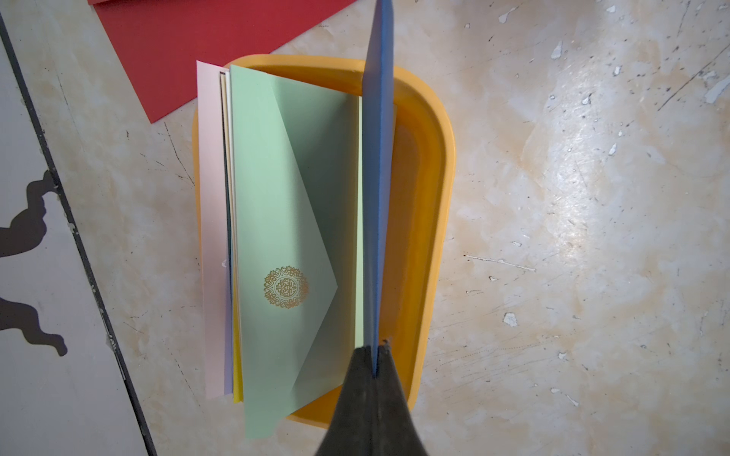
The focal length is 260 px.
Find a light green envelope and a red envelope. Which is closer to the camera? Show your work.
Light green envelope: pixel (295, 121), depth ≈ 14.2 cm
Red envelope: pixel (163, 34), depth ≈ 21.6 cm
Compare the depths: 14.2 < 21.6
Closer: light green envelope
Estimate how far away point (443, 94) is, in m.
0.195
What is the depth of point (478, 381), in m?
0.246
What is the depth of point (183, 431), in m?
0.324
